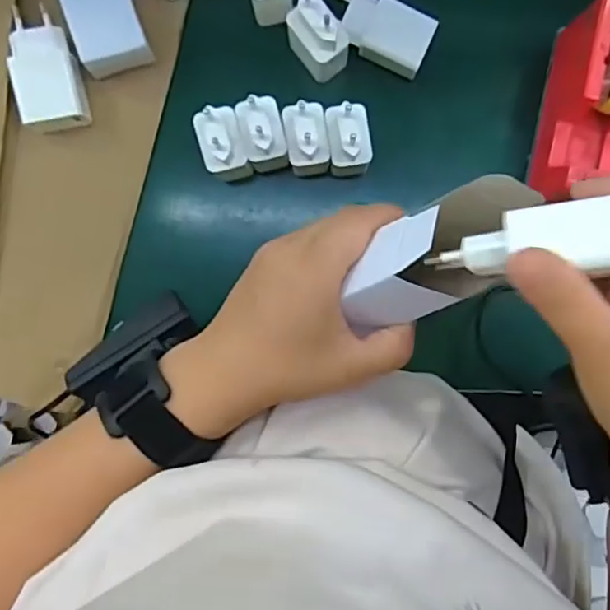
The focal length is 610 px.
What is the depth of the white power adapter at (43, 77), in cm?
40.8
